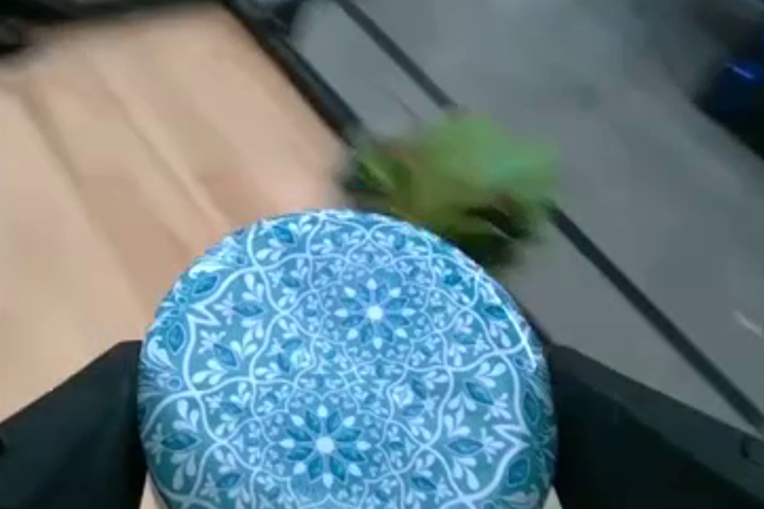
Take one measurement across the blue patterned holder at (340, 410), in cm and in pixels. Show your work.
Real span ≈ 5.6 cm
Edges: (140, 421), (554, 421)
Apparent span = 554 - 140 = 414 px
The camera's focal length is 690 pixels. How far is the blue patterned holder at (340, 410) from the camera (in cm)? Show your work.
Distance = focal length × real span / apparent span = 690 × 5.6 / 414 = 9.3 cm
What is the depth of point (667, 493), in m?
0.073
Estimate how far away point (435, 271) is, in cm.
10.4
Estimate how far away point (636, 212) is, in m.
2.085
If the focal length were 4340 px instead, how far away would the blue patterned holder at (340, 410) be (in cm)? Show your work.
Distance = focal length × real span / apparent span = 4340 × 5.6 / 414 = 58.7 cm
